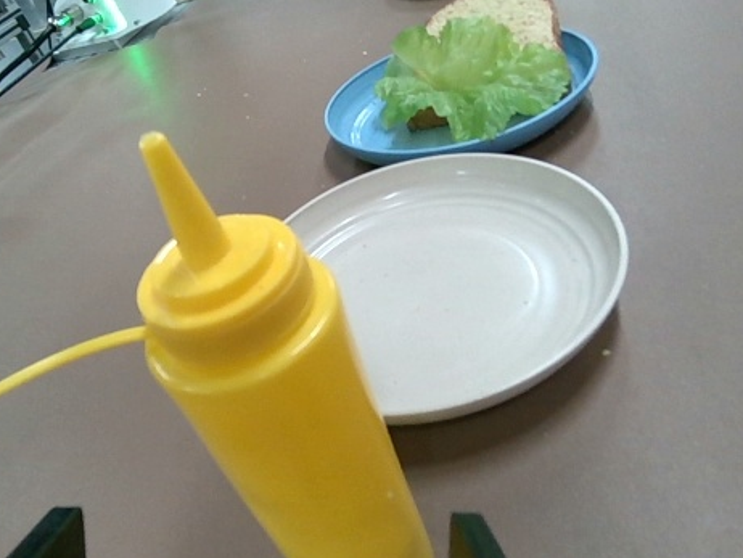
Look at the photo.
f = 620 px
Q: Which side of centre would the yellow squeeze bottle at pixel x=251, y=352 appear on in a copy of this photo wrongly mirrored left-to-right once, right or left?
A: right
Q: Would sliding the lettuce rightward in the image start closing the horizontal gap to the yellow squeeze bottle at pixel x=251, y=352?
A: no
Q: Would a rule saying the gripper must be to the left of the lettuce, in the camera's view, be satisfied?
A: yes
